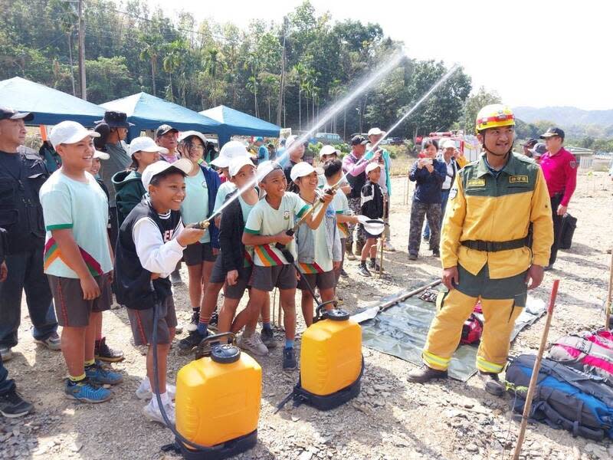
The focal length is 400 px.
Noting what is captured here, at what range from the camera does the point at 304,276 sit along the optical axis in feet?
12.7

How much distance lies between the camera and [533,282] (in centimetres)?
332

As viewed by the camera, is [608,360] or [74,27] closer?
[608,360]

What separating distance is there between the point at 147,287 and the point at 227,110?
39.9ft

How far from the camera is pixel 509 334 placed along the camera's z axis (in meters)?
3.45

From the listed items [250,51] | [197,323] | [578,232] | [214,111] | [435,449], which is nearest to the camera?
[435,449]

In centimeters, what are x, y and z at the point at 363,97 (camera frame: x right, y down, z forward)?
(758, -1754, 5369)

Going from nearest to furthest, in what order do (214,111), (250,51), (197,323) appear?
(197,323)
(214,111)
(250,51)

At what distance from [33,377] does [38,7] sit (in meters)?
81.4

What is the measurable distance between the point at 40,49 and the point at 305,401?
76.5 meters

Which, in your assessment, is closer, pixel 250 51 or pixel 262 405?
pixel 262 405

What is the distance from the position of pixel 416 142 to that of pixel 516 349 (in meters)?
44.1

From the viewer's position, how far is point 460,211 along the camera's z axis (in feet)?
11.1

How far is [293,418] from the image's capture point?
310 cm

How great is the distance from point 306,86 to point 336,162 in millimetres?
49010

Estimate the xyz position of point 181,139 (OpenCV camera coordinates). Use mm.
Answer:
(-1348, -983, 4379)

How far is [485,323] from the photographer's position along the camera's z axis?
3535mm

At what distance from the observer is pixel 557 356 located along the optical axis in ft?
12.0

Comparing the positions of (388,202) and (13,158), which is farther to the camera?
(388,202)

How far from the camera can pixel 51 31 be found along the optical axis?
62.9 metres

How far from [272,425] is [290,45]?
188 feet

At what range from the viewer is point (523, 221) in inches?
127

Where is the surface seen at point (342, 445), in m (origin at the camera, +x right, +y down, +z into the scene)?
(0.25, 1.51, 2.83)
